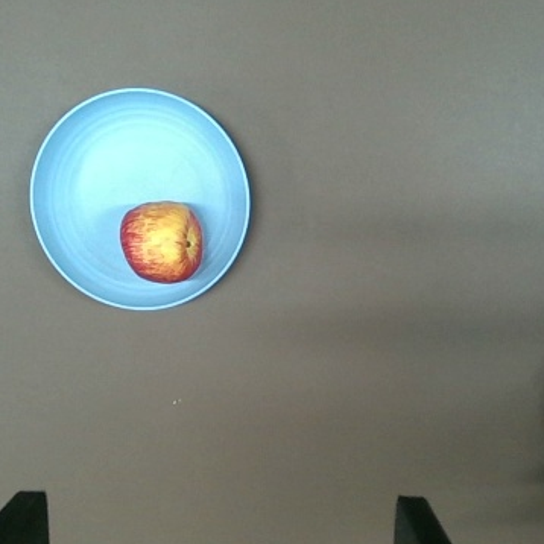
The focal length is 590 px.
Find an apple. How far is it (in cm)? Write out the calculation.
Pixel: (161, 246)
Edge pixels: (122, 246), (201, 238)
Size in the image = sqrt((201 - 122)^2 + (246 - 238)^2) = 79 px
Physical size ≈ 6.7 cm
Depth = focal length * physical size / size in the image = 590 * 6.7 / 79 = 50.0 cm
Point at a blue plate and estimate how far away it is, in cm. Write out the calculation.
Pixel: (131, 148)
Edge pixels: (140, 88), (140, 309)
Size in the image = 309 - 88 = 221 px
Physical size ≈ 20.0 cm
Depth = focal length * physical size / size in the image = 590 * 20.0 / 221 = 53.4 cm
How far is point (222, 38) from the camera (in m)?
0.531
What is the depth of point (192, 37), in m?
0.530
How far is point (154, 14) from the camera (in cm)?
52.5
